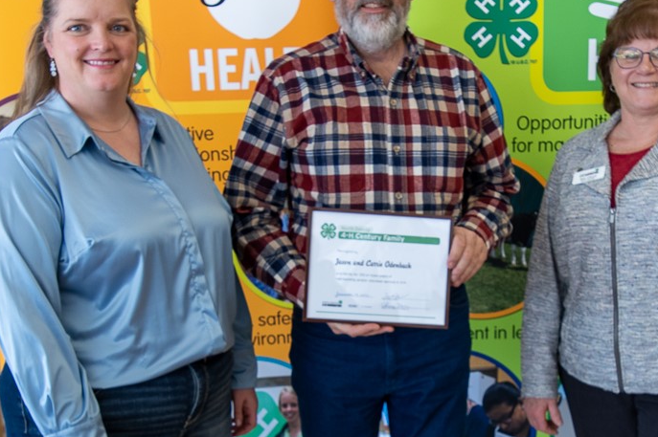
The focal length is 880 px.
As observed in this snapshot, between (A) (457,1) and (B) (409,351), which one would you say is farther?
(A) (457,1)

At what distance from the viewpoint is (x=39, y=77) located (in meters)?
1.68

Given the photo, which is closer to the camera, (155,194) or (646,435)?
(155,194)

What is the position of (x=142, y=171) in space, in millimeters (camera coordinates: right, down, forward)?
(-332, -82, 1613)

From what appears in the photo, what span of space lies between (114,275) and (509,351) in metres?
1.46

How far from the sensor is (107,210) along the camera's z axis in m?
1.53

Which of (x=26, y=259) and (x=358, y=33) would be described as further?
(x=358, y=33)

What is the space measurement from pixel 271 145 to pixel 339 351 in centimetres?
49

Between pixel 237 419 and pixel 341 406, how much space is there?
239mm

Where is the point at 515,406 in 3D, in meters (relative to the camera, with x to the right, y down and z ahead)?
(0.58, 0.58, 2.65)

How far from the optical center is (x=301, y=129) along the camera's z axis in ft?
6.59

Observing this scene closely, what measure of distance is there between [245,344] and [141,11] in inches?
43.0

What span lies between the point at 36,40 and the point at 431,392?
1116 millimetres

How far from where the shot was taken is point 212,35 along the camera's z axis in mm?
2553

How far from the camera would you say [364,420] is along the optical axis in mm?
2039

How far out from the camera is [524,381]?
215 cm

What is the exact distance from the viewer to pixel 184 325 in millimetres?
1607

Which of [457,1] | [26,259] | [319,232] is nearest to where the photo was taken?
[26,259]

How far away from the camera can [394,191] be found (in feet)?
6.54

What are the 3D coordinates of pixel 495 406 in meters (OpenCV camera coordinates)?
(0.52, 0.58, 2.66)

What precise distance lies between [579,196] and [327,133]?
1.95 feet

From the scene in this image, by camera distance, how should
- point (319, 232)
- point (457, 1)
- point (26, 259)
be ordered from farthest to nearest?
1. point (457, 1)
2. point (319, 232)
3. point (26, 259)

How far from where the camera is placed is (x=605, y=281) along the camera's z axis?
6.33 feet
